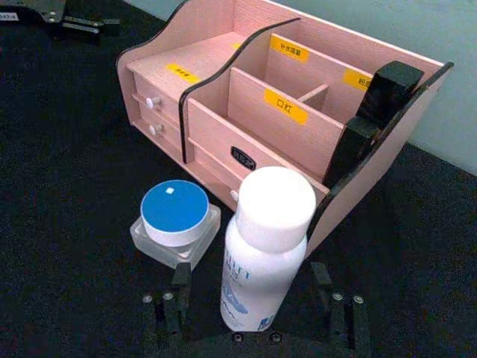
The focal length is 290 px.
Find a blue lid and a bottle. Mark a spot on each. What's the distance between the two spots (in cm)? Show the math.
Blue lid: at (174, 206), depth ≈ 23.2 cm
Bottle: at (265, 236), depth ≈ 13.0 cm
Gap in the image plane ≈ 6.2 cm
Depth gap = 23.2 − 13.0 = 10.2 cm
Straight-line distance = √(gap in the image plane² + depth gap²) = √(6.2² + 10.2²) = 11.9 cm
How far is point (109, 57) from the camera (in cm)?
50.9
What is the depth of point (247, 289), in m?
0.161
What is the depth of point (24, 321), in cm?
21.7
